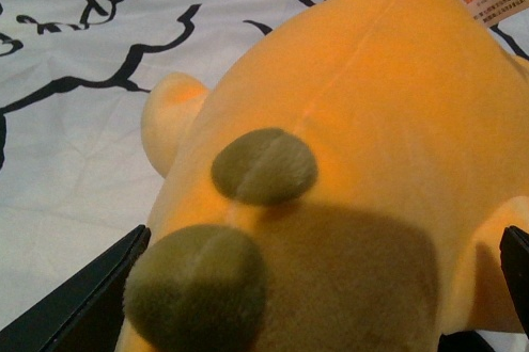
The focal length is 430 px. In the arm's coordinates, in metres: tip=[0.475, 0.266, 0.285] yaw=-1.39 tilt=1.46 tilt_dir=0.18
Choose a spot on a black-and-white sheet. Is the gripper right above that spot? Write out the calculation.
Black-and-white sheet: at (63, 101)
Going straight down, the gripper lands at: (321, 242)
Offset right in the image ≈ -0.168 m
Offset up in the image ≈ 0.190 m
Image right, in the arm's axes = (cos(yaw), sin(yaw)) = (cos(-1.39), sin(-1.39)) = (0.180, -0.984)
Image up, in the arm's axes = (-sin(yaw), cos(yaw)) = (0.984, 0.180)
Move = offset right · image right + offset up · image up = -0.168 · (0.180, -0.984) + 0.190 · (0.984, 0.180) = (0.157, 0.200) m
Target = tip + move = (0.475, 0.266) + (0.157, 0.200) = (0.632, 0.466) m
Length of the move = √(0.157² + 0.200²) = 0.254 m
Lined up (within 0.02 m)? 0.254 ≥ 0.02, so no
